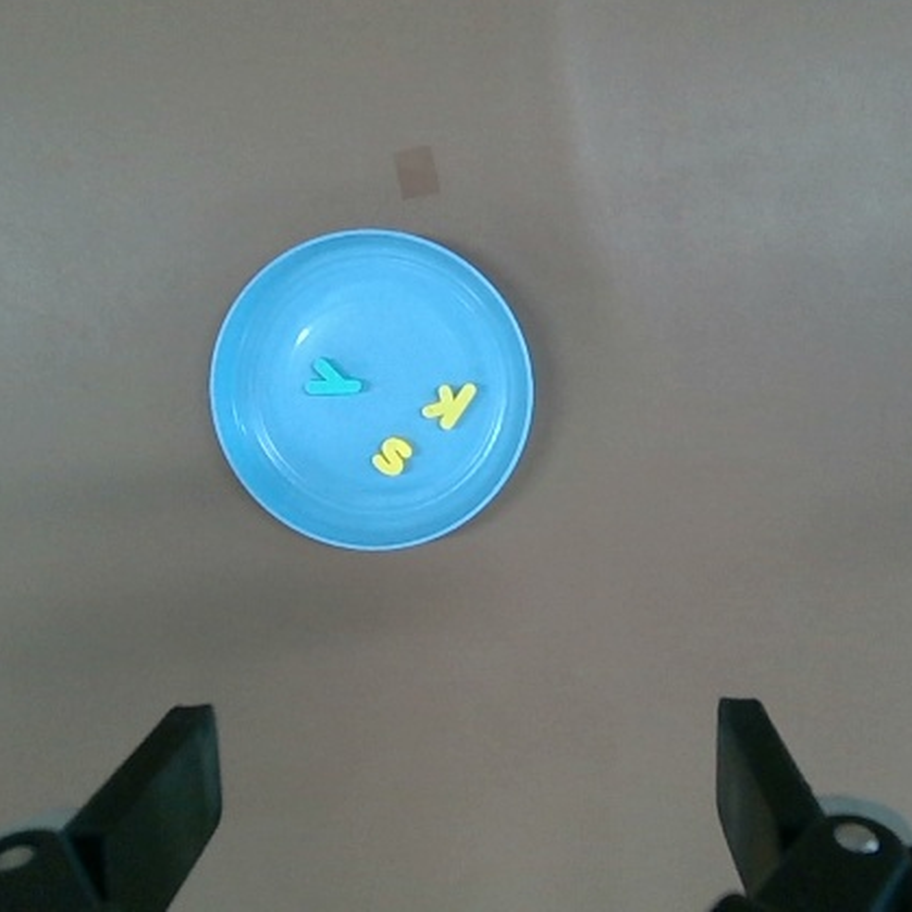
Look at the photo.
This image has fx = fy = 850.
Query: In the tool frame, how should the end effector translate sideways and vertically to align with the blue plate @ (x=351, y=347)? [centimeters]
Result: Left by 10.0 centimeters, up by 6.2 centimeters
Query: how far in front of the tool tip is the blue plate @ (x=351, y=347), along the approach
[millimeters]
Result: Roughly 376 millimeters
